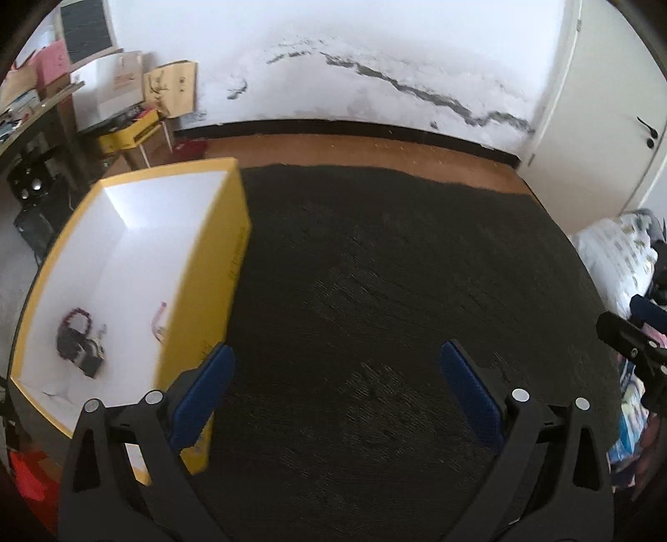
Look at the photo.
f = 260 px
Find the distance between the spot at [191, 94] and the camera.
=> 104.0 cm
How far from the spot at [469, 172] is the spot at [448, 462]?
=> 159.2 cm
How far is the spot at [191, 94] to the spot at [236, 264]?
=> 145.1 cm
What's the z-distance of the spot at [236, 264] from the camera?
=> 27.8 cm
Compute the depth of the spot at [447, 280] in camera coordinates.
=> 30.7 cm
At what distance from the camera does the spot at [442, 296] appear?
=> 29.3 cm
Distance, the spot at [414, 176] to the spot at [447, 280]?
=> 23.1 cm
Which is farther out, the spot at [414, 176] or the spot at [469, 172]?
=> The spot at [469, 172]
